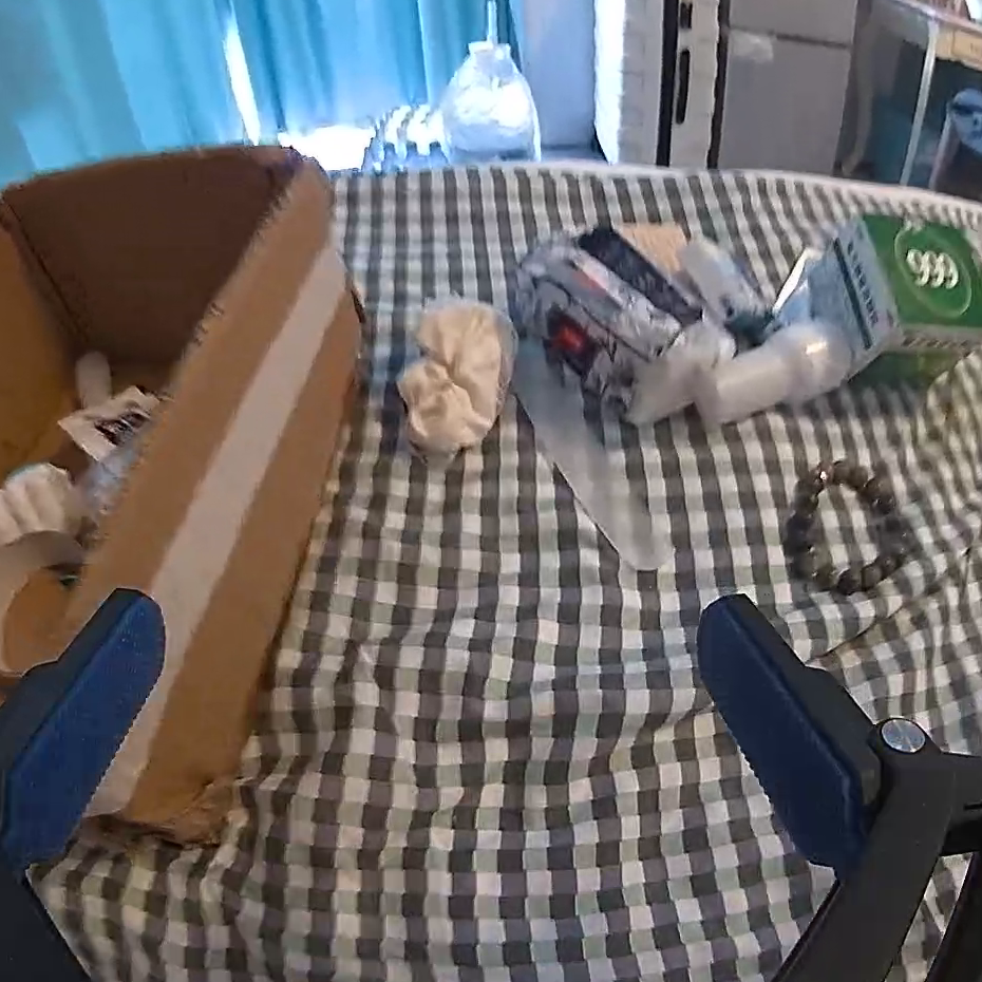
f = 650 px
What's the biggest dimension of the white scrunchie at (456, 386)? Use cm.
8.1 cm

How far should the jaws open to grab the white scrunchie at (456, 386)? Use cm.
5.0 cm

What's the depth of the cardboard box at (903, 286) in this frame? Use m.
0.271 m

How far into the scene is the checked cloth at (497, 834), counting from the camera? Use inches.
8.0 in

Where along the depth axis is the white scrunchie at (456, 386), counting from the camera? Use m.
0.327 m

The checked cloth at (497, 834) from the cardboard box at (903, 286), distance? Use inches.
12.7 in

